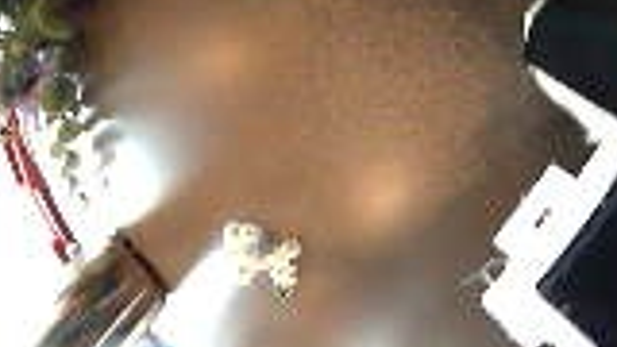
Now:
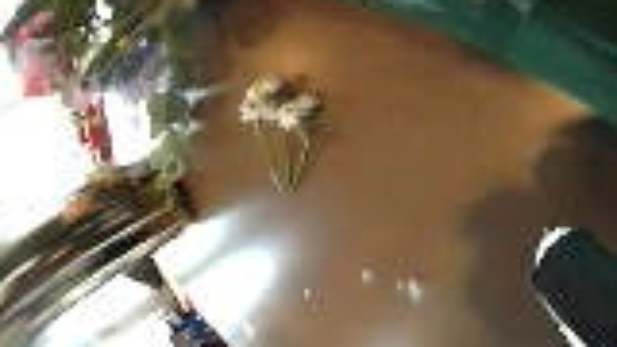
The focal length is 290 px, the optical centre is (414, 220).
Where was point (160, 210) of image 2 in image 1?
[141, 297]
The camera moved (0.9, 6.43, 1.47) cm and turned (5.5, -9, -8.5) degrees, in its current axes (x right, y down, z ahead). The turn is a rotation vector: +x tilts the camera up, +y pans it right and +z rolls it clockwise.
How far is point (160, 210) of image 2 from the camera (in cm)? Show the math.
Match in image 1: (141, 297)
Lens distortion: too large to triangulate
Depth by eye: about 21.0 cm
